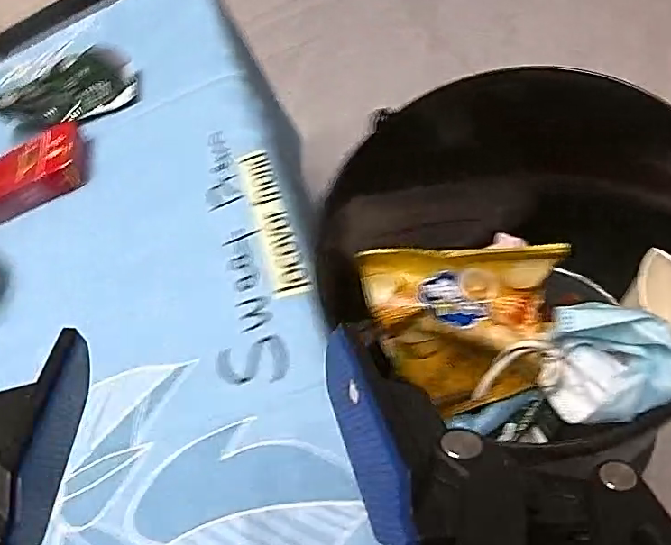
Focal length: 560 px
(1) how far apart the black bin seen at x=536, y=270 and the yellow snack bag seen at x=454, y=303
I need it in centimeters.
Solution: 5.0 centimeters
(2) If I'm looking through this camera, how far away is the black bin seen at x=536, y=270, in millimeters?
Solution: 297 millimeters
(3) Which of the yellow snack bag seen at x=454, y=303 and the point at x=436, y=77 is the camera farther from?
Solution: the point at x=436, y=77
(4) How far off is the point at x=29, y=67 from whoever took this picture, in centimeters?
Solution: 51.1 centimeters
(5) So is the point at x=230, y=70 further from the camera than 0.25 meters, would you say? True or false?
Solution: true
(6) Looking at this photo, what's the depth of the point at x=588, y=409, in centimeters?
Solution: 26.3 centimeters
